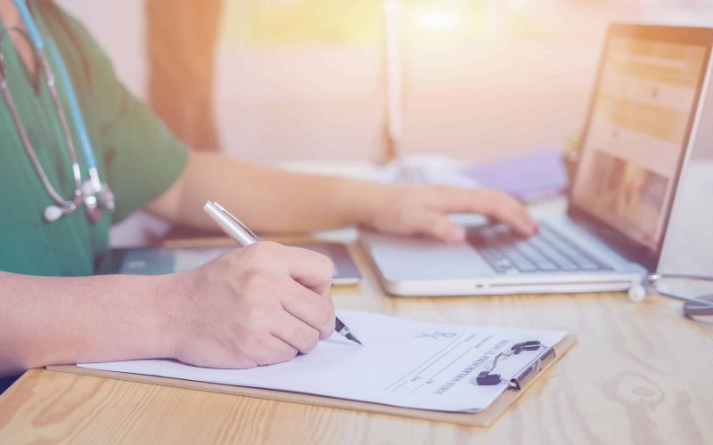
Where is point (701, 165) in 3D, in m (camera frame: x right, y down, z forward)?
(0.77, -0.13, 1.71)

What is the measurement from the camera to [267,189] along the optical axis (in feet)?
4.06

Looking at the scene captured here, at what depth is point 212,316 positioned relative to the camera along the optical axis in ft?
2.28

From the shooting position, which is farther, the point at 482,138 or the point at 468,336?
the point at 482,138

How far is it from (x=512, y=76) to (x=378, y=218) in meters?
1.59

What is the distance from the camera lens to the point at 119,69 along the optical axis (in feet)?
7.54

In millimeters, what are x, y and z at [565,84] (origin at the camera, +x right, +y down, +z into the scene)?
(691, -458, 2553)

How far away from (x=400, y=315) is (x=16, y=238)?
449 millimetres

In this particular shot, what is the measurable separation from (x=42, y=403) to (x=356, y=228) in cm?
62

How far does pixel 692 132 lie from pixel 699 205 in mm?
528

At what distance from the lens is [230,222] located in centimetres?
76

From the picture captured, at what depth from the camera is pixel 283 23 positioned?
2504mm

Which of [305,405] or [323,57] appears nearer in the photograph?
[305,405]

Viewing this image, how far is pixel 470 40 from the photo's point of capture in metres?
2.55

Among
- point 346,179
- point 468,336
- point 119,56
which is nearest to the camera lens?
point 468,336

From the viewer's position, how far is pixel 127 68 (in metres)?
2.37

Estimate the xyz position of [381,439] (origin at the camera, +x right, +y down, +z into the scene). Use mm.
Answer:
(18, 164, 583)

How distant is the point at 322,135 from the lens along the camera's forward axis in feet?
8.52

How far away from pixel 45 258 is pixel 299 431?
1.62 feet

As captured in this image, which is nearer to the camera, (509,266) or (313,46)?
(509,266)

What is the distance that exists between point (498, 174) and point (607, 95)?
42cm

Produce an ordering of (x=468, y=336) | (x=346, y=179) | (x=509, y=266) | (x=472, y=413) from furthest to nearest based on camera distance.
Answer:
(x=346, y=179) → (x=509, y=266) → (x=468, y=336) → (x=472, y=413)

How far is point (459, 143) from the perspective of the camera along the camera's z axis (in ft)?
8.55
